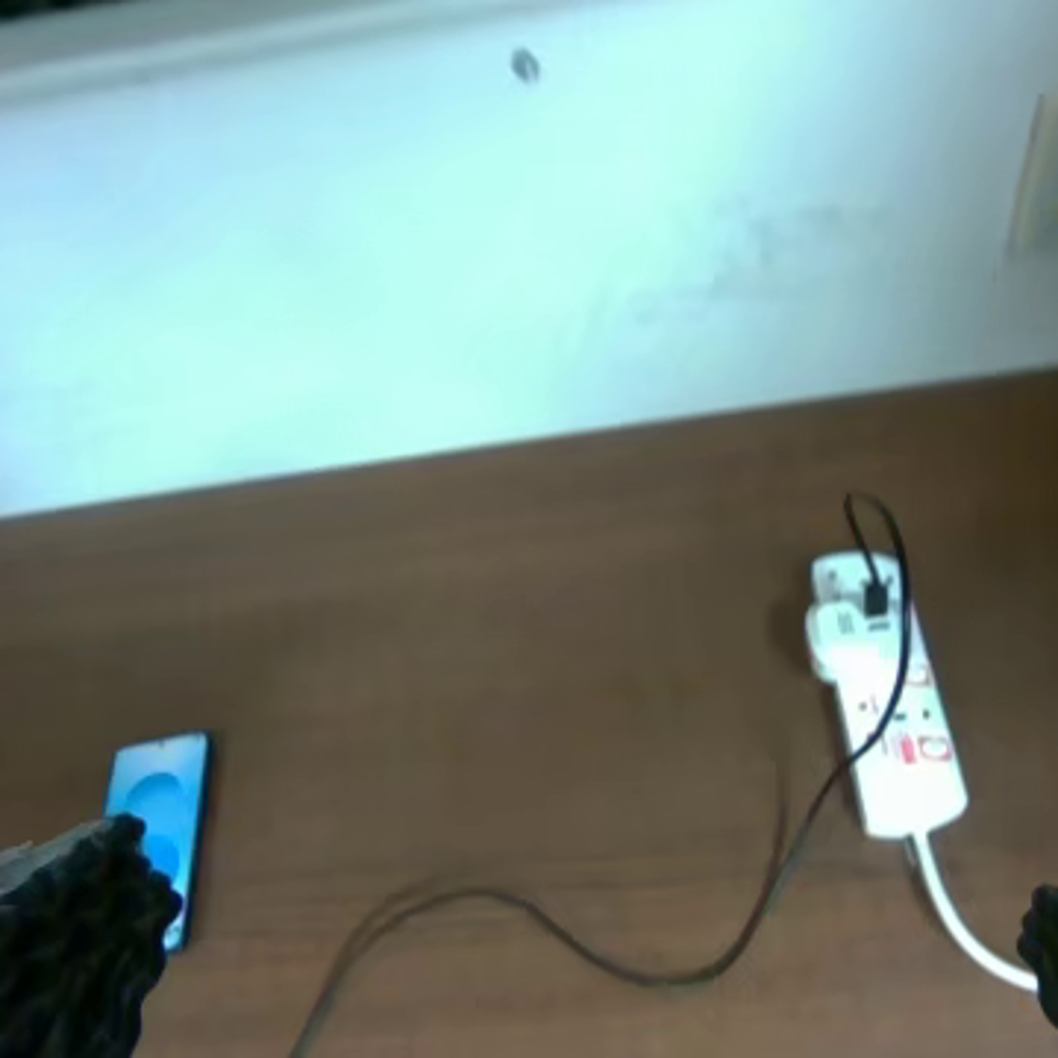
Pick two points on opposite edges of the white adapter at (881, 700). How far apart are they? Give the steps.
True size ≈ 20.6 cm
Opposite edges: (840, 555), (920, 832)
Size in the image = √((920 - 840)² + (832 - 555)²) = 288 px
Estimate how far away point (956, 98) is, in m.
0.65
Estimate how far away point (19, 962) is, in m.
0.07
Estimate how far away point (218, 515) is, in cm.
86.1
